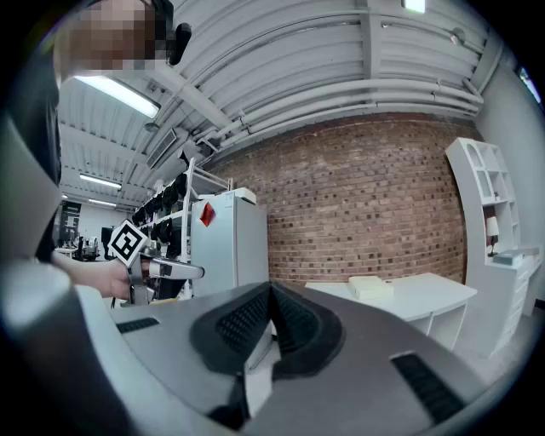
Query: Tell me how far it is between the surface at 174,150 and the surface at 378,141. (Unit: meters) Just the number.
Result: 2.81
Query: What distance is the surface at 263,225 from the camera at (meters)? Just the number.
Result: 1.27
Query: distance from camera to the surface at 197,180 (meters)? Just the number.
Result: 1.25
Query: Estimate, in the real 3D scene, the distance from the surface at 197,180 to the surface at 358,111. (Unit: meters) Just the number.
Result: 2.04
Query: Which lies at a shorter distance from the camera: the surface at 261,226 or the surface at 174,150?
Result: surface at 261,226
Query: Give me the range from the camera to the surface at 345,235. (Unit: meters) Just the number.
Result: 1.08
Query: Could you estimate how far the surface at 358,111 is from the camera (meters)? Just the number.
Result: 1.10
